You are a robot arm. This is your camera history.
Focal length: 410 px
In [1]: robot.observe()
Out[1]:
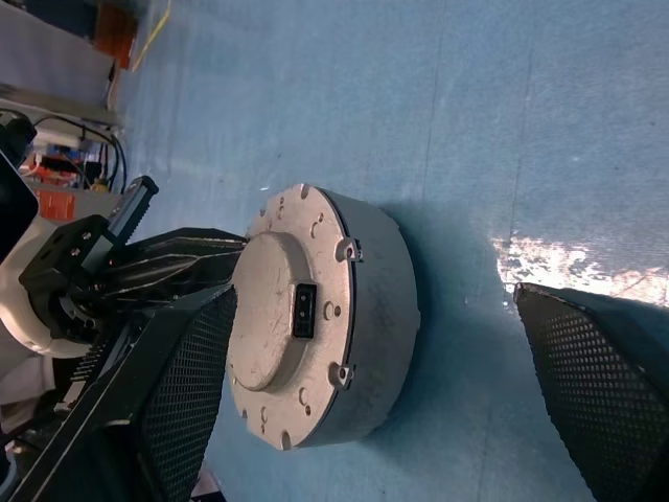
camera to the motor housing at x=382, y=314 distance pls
around 12.6 centimetres
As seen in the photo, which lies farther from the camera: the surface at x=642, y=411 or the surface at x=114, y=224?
the surface at x=114, y=224
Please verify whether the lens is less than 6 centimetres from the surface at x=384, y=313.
no
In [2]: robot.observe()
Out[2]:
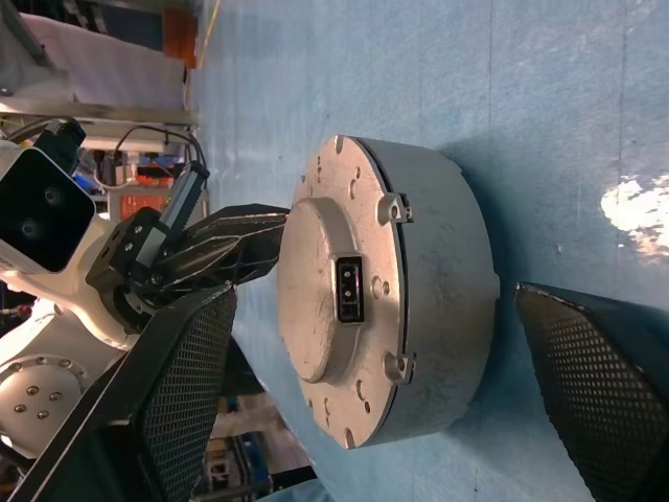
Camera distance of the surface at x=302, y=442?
around 30.4 centimetres
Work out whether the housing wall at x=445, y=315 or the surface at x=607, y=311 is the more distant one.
the housing wall at x=445, y=315
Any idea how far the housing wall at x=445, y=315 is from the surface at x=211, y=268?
around 9.7 centimetres
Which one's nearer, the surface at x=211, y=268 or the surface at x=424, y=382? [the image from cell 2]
the surface at x=424, y=382
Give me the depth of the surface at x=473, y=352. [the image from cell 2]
around 10.4 centimetres
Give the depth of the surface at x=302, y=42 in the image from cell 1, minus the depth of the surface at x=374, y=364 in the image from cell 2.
13.5 centimetres
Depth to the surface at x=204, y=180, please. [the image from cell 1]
around 37.5 centimetres
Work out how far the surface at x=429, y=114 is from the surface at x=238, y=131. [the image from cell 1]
around 19.8 centimetres
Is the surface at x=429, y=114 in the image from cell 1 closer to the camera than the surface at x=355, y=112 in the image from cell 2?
yes
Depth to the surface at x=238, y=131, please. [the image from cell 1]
around 31.5 centimetres
